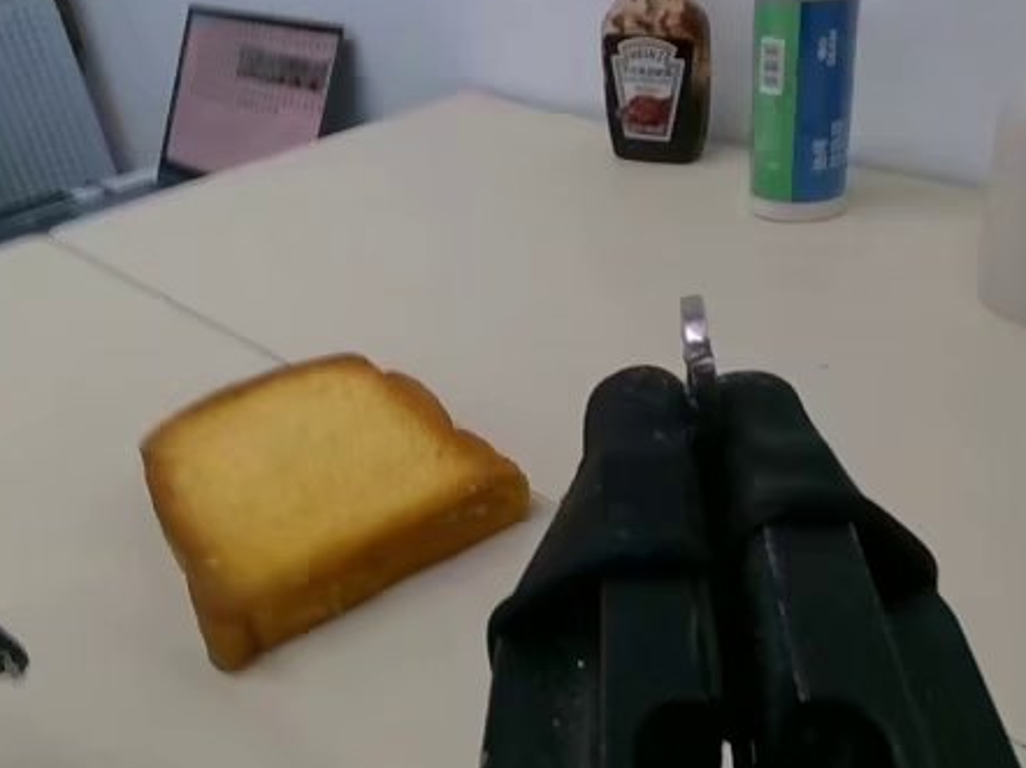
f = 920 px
Prompt: Zoomed in at the top of this image and scrolling down, which of the bread slice at (x=314, y=481) or the laptop at (x=251, y=91) comes into view first?
Response: The laptop

Prompt: Suppose the image is cut in two down the middle and only the right piece is saved. Is the bread slice at (x=314, y=481) in the saved piece?
Response: No

Prompt: Imagine walking toward the camera from a point far beyond both objects along its line of sight. Which would you reach second, the laptop at (x=251, y=91) or the bread slice at (x=314, y=481)?
Response: The bread slice

Prompt: If I push the laptop at (x=251, y=91) from its left side, will it move toward the centre or away from the centre of the photo?
Response: Toward the centre

Prompt: If this photo were flipped vertically, which side would the bread slice at (x=314, y=481) be on, left or right?
Response: Left

